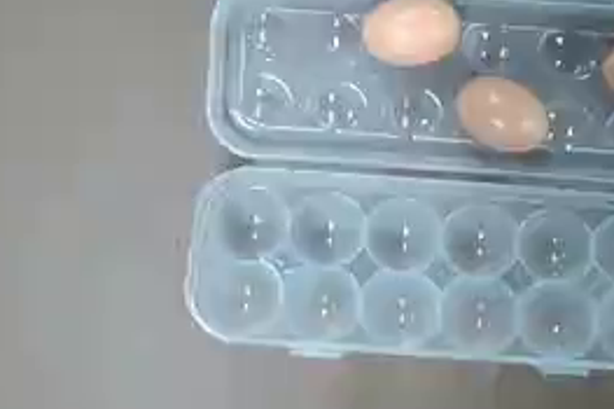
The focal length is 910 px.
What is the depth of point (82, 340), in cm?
60.3
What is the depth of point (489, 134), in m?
0.553
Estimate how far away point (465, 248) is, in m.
0.569
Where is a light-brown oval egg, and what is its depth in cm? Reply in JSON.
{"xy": [505, 118], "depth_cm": 54.5}
